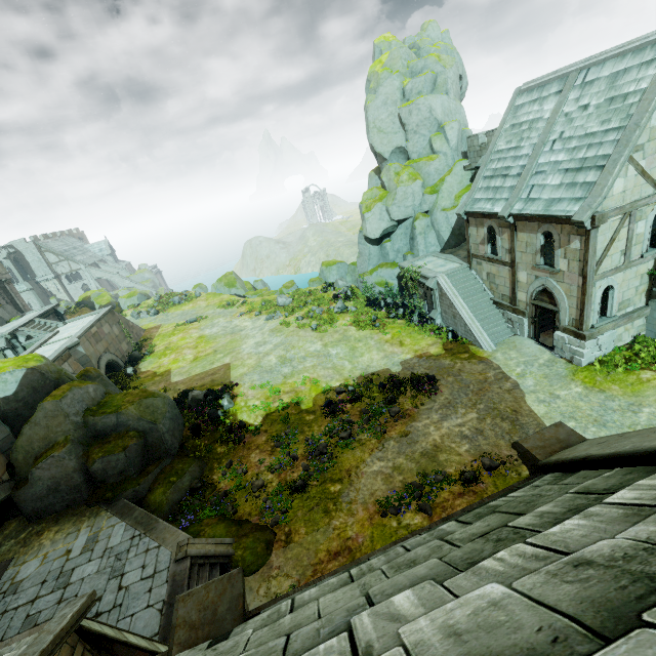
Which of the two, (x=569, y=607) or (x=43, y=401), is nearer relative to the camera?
(x=569, y=607)

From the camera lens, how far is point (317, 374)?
72.2 feet

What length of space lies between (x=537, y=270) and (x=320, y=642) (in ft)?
64.9

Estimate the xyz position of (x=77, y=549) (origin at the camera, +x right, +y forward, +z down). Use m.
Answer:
(-10.38, 13.59, 9.19)

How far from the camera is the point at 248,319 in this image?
32781 millimetres

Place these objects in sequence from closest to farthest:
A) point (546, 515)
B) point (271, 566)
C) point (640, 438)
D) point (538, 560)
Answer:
1. point (538, 560)
2. point (546, 515)
3. point (640, 438)
4. point (271, 566)

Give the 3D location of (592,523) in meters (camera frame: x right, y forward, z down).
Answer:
(1.85, 2.29, 1.36)

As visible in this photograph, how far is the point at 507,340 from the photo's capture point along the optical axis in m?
20.3

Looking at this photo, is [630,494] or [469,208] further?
[469,208]

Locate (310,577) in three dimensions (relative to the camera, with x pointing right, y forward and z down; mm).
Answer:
(-613, 11211, 8531)

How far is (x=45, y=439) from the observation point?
51.5 feet

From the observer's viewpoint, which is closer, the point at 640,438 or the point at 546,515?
the point at 546,515

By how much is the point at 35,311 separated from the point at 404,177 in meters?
38.3

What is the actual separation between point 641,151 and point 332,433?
60.2ft

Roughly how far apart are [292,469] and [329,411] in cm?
384

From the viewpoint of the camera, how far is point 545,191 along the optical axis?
16109 millimetres

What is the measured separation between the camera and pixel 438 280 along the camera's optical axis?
2262 cm

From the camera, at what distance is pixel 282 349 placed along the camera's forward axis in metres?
25.0

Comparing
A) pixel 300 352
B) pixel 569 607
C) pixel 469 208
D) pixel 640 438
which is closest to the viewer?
pixel 569 607

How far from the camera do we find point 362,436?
1655 cm

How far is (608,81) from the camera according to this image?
1450 cm

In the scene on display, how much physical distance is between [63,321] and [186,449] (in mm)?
22518

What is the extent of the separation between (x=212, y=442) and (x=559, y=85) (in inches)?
1036
